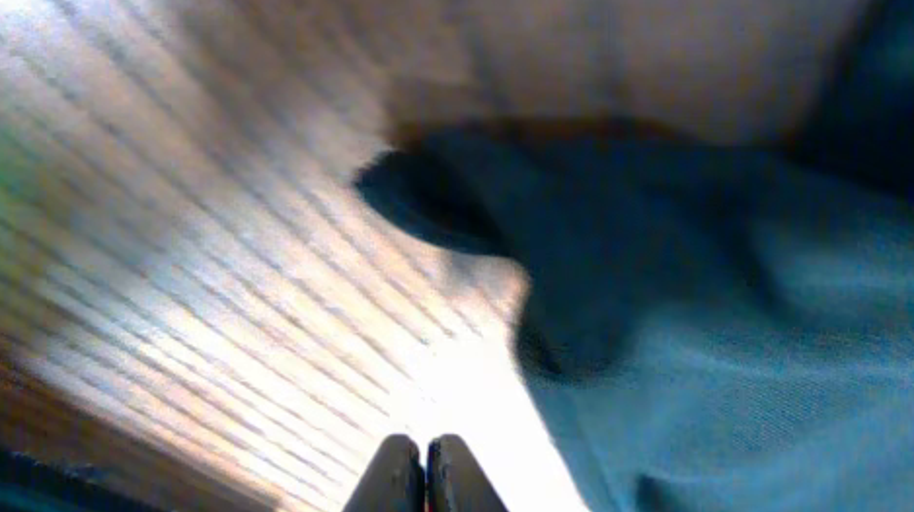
[INFO] jaw tip to the dark garment @ (782, 328) distance: 7 cm
